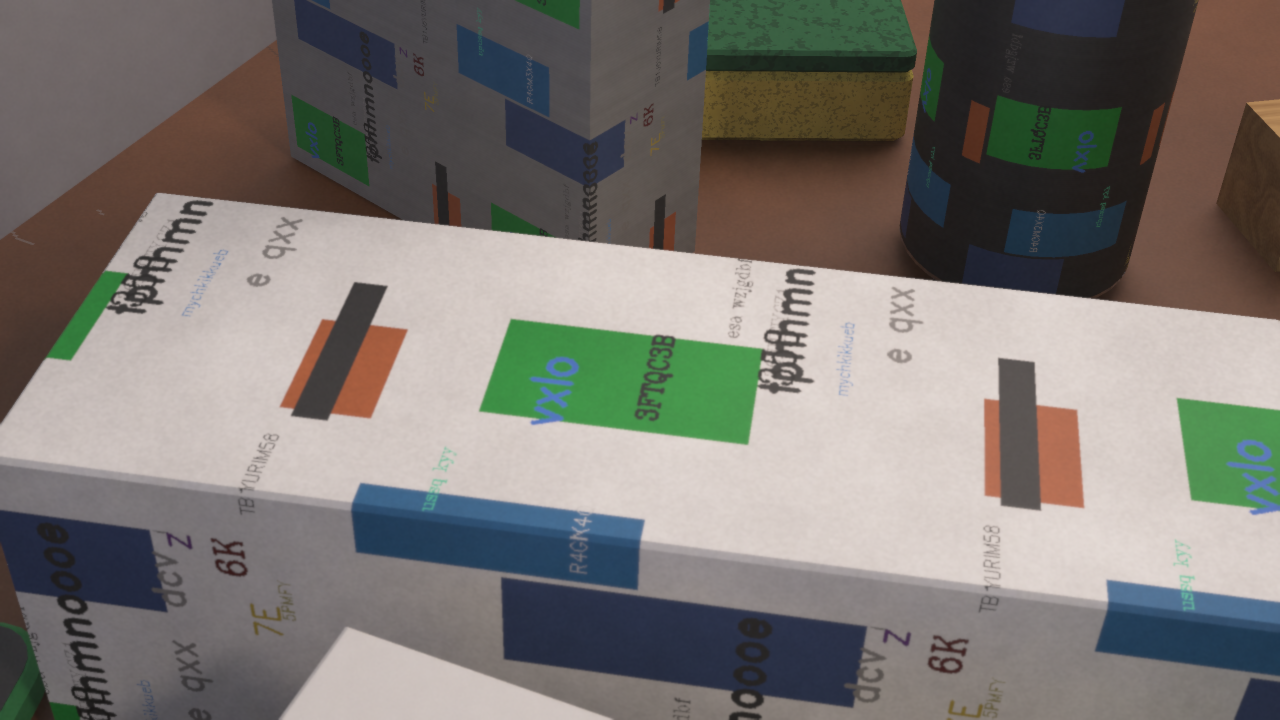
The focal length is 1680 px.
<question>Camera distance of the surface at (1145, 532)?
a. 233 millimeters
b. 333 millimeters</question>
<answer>a</answer>
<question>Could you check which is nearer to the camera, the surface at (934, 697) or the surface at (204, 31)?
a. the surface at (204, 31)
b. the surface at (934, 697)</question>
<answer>b</answer>
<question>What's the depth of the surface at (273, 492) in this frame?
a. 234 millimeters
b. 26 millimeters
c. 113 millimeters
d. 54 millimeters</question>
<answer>a</answer>
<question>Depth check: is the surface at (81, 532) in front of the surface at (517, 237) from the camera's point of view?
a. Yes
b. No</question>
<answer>a</answer>
